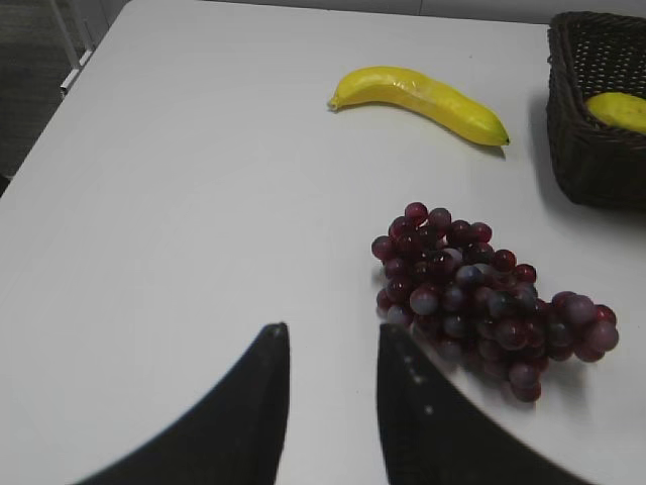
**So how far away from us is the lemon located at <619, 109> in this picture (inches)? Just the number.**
16.6

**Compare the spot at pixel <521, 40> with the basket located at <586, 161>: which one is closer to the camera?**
basket located at <586, 161>

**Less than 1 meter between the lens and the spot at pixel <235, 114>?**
Yes

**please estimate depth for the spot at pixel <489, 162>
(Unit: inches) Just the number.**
18.0

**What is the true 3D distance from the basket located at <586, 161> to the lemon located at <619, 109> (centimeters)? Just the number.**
8.6

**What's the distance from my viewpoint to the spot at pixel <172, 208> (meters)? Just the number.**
0.429

